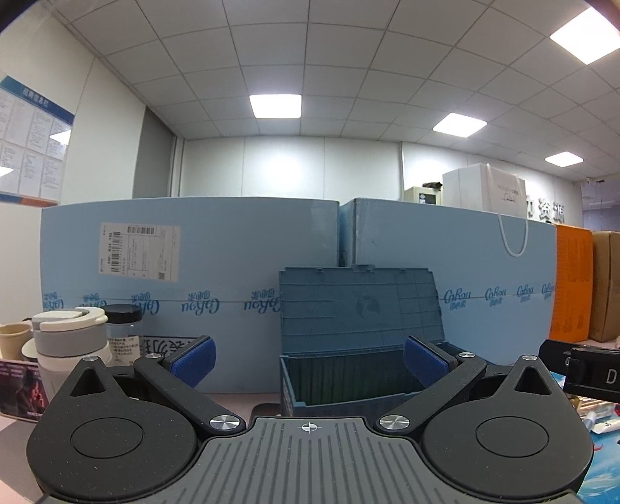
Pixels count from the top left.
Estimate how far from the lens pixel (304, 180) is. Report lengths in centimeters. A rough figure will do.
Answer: 397 cm
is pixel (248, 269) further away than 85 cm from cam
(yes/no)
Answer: No
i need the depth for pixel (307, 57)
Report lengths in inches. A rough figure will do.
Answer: 81 in
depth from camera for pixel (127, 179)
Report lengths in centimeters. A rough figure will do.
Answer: 256 cm
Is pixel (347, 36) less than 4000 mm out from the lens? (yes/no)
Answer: Yes
